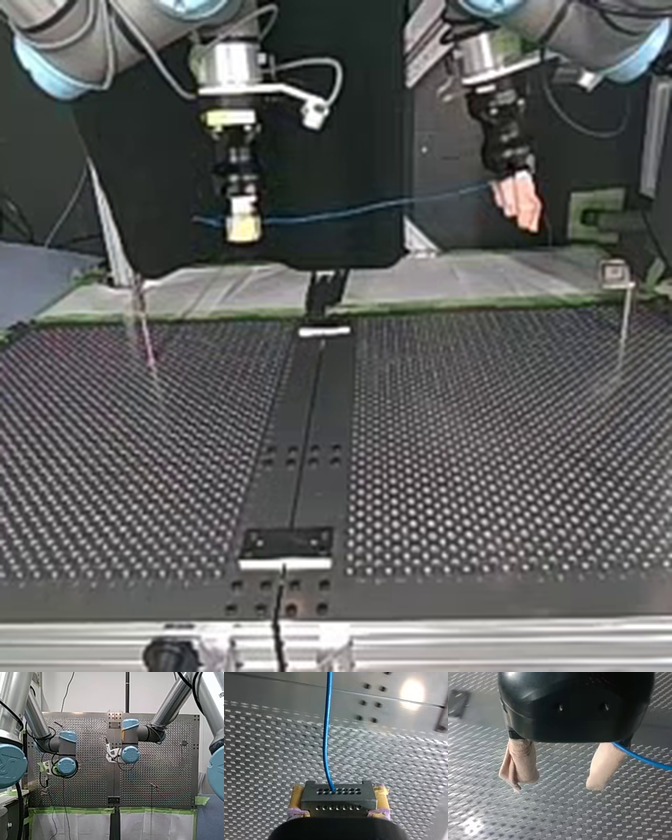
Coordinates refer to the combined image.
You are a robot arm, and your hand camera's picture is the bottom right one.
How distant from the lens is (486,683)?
0.615 m

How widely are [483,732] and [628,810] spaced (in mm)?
386

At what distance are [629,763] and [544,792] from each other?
0.689 ft

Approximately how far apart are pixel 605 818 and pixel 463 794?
0.306 metres

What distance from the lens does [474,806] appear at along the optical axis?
44.0 cm

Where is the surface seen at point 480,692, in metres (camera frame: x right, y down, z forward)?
(-0.223, -0.177, 0.596)

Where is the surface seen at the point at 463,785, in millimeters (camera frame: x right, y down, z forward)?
(-212, 64, 462)

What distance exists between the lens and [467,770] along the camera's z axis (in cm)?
48.0

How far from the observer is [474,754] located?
501 mm

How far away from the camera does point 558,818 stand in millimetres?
435

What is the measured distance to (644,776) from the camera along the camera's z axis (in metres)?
0.490

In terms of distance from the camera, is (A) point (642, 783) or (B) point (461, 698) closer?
(A) point (642, 783)

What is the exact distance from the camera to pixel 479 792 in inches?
17.89

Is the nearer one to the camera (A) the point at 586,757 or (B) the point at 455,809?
(B) the point at 455,809

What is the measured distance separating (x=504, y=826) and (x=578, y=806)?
15.8cm

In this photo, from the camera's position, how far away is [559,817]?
0.436 m

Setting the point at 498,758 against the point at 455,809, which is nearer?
the point at 455,809
